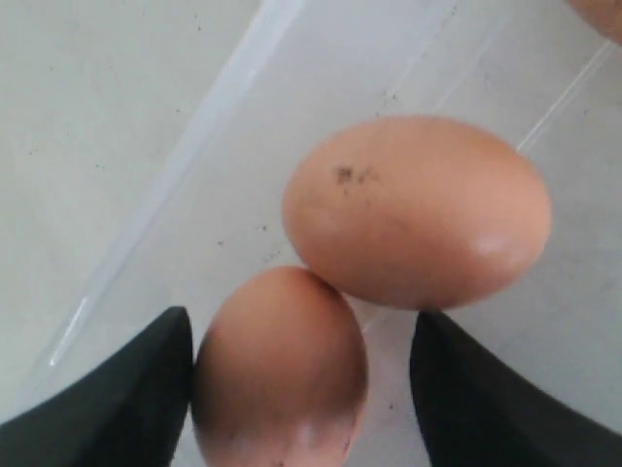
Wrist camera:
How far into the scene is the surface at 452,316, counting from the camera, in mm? Roughly 126 mm from the viewpoint.
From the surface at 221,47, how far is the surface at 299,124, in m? Looks like 0.043 m.
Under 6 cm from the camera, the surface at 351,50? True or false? False
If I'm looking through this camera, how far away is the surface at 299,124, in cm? I'd say 14.9 cm.
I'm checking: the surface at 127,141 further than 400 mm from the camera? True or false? False
